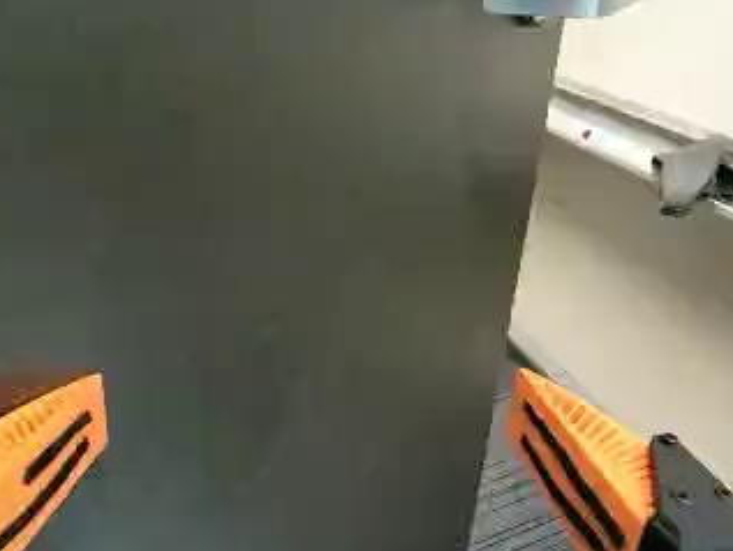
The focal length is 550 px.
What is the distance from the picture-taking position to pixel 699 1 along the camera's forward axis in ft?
2.536

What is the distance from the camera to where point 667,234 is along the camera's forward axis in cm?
107.0

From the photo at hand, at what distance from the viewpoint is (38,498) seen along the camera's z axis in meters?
0.143

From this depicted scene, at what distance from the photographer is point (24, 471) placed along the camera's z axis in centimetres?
13.2

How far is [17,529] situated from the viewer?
136 millimetres

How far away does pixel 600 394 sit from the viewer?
4.269 feet

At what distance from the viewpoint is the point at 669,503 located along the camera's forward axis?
0.131 m

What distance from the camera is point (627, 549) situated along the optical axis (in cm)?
12.8
